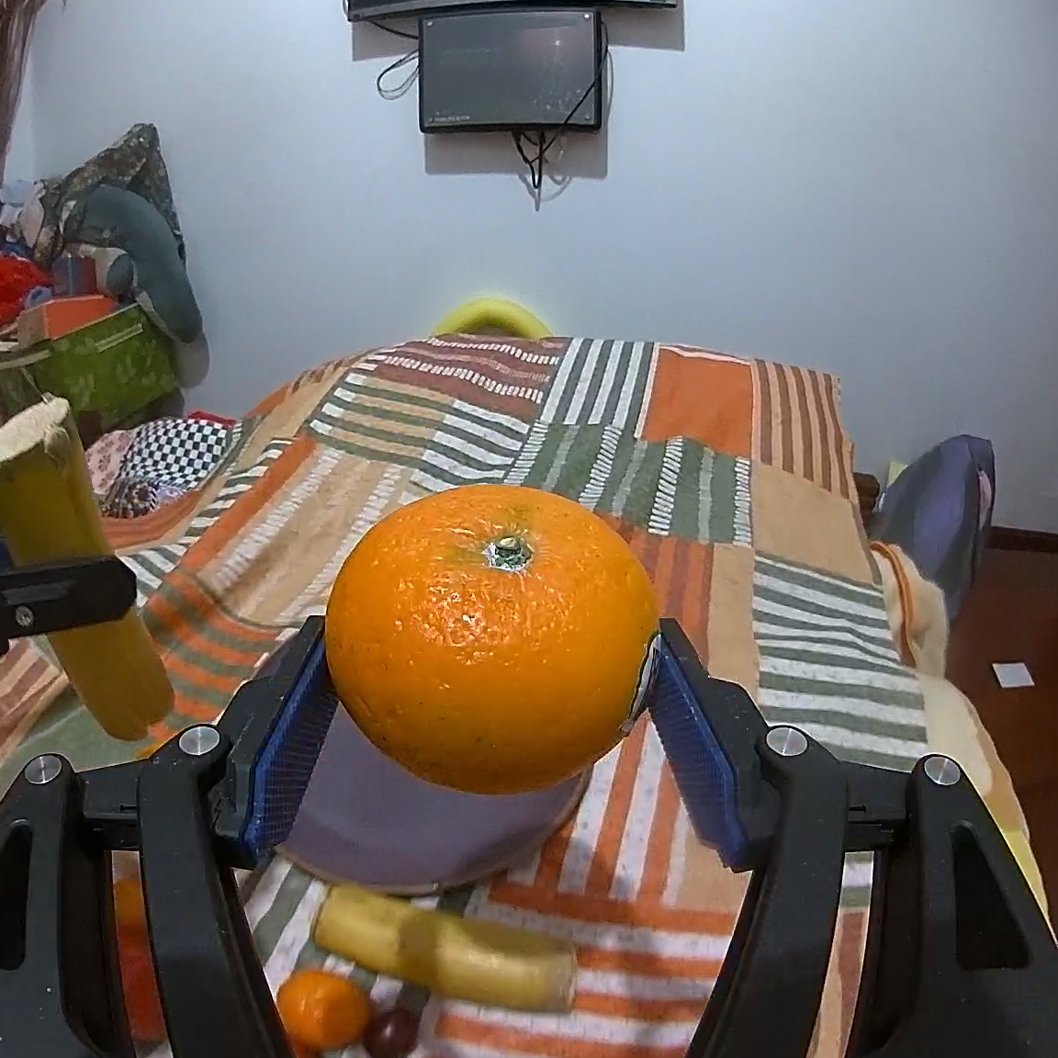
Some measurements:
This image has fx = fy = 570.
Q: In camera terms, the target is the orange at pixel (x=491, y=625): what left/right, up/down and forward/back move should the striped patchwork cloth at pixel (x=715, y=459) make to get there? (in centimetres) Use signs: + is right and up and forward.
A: [-21.1, -4.9, -41.5]
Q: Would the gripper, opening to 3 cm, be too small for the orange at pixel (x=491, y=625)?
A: Yep
